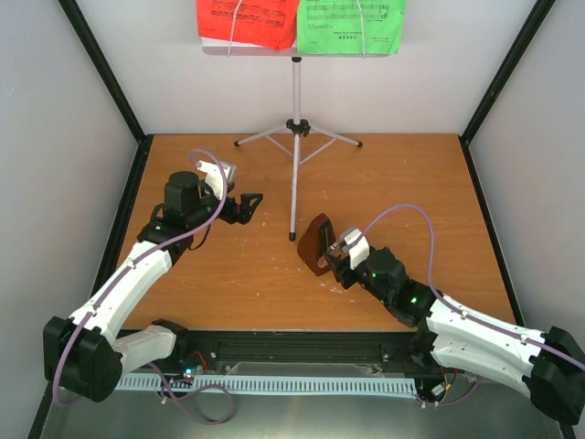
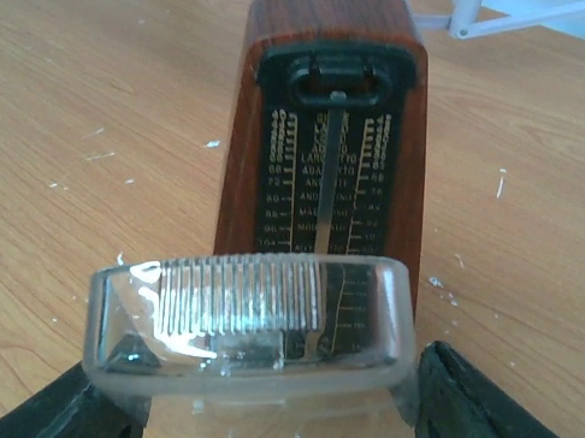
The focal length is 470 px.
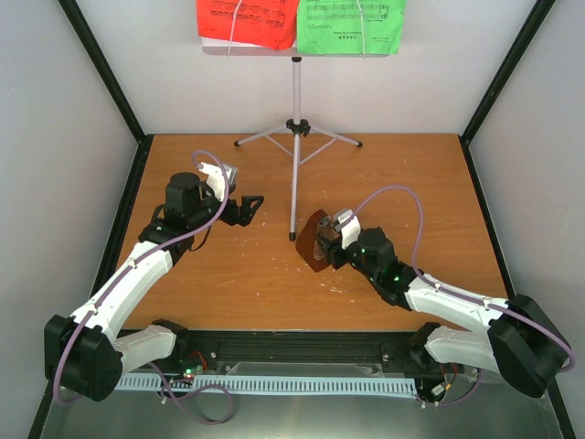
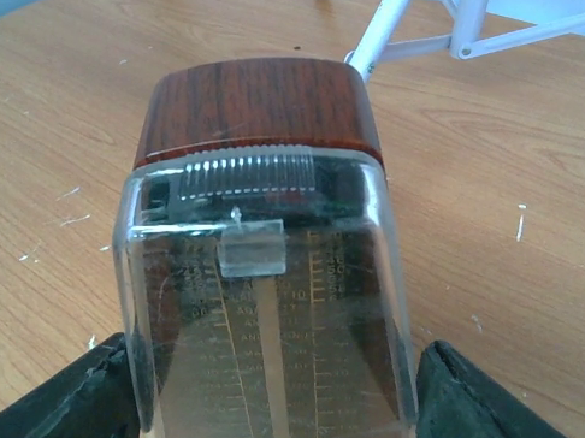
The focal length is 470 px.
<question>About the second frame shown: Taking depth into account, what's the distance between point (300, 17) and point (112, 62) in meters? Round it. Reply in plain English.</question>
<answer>The estimated distance from point (112, 62) to point (300, 17) is 0.40 m.</answer>
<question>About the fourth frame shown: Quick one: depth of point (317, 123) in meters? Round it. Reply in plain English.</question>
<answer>Point (317, 123) lies at roughly 0.07 m from the camera.</answer>
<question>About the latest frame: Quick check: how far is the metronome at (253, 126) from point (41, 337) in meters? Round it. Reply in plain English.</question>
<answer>Taking depth into account, the metronome at (253, 126) and point (41, 337) are 0.25 m apart.</answer>
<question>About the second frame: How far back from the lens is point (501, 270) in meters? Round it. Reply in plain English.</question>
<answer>The distance from the camera to point (501, 270) is 0.30 m.</answer>
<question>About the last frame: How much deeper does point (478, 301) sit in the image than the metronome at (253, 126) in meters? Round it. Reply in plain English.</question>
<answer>Relative to the camera, point (478, 301) is deeper than the metronome at (253, 126) by 0.20 m.</answer>
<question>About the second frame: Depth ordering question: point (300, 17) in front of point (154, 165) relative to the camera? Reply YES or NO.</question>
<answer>YES.</answer>
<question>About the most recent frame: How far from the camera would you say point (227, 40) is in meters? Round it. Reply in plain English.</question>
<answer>Point (227, 40) is at a depth of 0.49 m.</answer>
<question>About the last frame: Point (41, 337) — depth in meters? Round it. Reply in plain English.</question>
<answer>The scene depth at point (41, 337) is 0.27 m.</answer>
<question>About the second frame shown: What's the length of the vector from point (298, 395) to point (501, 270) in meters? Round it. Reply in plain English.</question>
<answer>Point (501, 270) lies at a distance from point (298, 395) of about 0.26 m.</answer>
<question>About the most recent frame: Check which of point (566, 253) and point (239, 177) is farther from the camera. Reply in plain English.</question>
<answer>Between point (566, 253) and point (239, 177), the more distant from the lens is point (566, 253).</answer>
